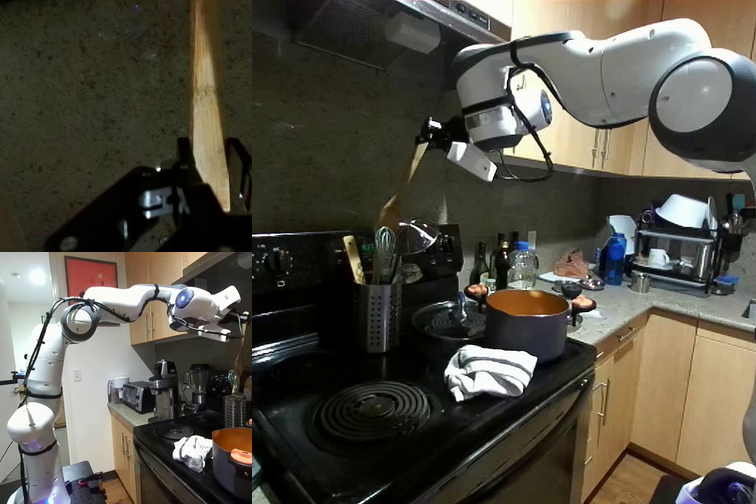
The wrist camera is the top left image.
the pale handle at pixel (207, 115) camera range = 16.2 centimeters.
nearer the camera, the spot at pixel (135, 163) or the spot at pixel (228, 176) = The spot at pixel (228, 176).
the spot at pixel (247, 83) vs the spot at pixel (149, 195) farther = The spot at pixel (247, 83).
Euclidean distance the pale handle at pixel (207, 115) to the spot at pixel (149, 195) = 7.5 centimeters.
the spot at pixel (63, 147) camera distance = 49.3 centimeters.
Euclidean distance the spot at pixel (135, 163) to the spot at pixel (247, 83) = 25.9 centimeters.
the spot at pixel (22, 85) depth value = 48.3 centimeters.
